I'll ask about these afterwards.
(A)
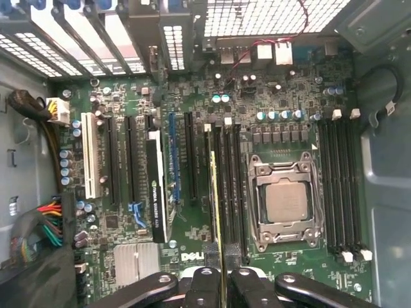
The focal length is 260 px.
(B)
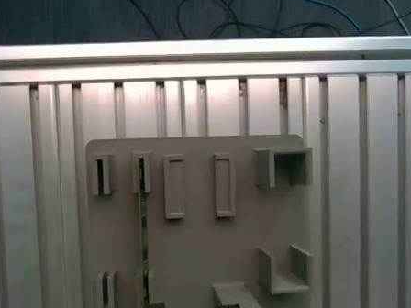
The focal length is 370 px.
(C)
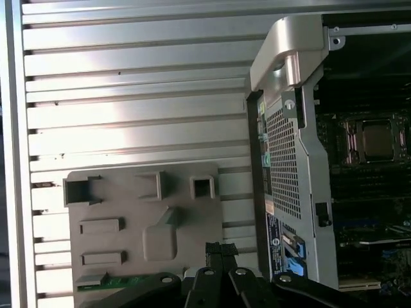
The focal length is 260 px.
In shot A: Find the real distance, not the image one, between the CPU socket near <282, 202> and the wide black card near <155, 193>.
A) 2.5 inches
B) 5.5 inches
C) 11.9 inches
B
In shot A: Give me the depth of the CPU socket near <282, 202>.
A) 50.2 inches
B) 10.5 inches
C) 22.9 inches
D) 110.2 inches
B
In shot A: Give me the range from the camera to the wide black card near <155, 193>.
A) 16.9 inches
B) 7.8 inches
B
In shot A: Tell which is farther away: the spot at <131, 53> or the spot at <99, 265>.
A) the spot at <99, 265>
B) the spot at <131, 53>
A
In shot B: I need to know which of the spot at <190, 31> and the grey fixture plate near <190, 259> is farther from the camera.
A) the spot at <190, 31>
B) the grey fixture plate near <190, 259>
A
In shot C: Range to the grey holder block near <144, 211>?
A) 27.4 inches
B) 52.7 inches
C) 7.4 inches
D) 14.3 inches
D
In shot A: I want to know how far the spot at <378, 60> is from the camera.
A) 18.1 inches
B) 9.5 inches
B
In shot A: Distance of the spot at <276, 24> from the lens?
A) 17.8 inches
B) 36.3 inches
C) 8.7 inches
C
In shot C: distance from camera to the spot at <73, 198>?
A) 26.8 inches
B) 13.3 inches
B
